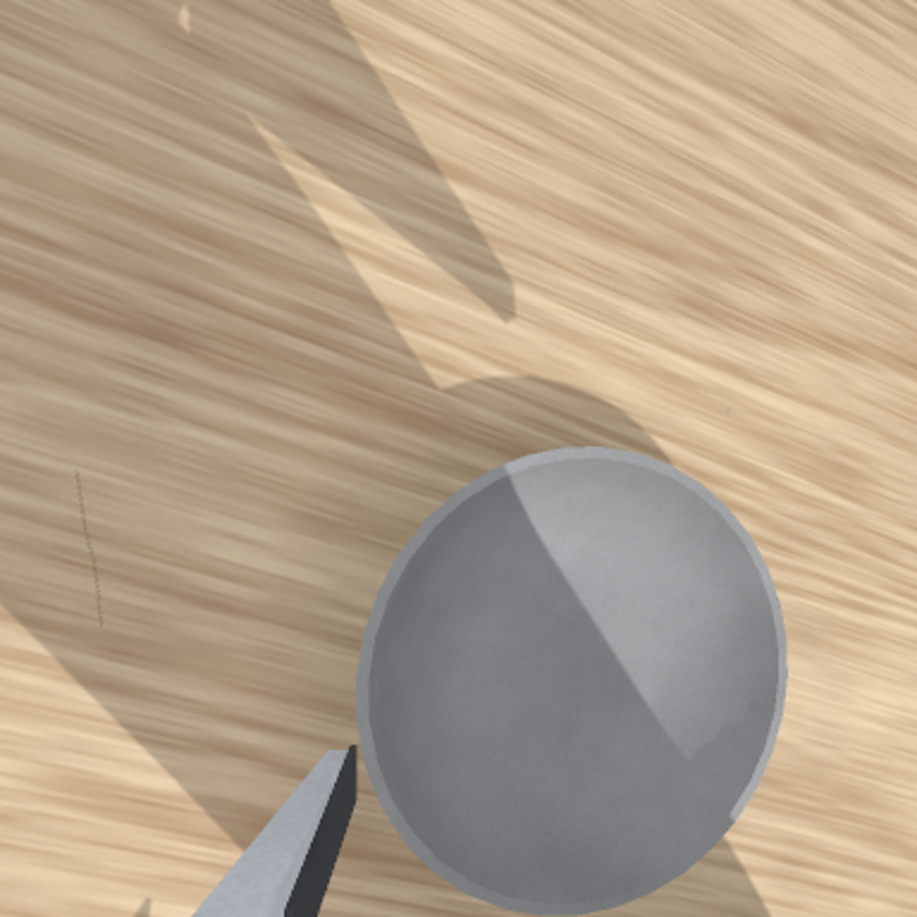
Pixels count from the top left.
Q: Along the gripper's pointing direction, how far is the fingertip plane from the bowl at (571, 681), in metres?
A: About 0.113 m.
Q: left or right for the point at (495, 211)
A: Left, I think.
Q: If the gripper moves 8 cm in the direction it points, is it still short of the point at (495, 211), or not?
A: Yep
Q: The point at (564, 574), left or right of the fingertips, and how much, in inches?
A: Maybe 0.4 in to the left.
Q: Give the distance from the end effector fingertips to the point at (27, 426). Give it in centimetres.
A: approx 17.8 cm
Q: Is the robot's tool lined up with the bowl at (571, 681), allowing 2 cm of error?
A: Nope
